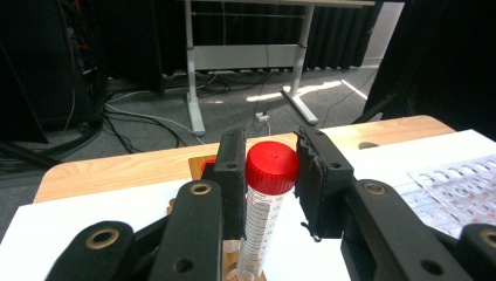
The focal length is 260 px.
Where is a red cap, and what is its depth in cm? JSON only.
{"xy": [273, 160], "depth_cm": 9.1}
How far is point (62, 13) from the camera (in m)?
1.01
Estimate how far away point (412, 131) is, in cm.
55.1
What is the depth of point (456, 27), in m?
1.14
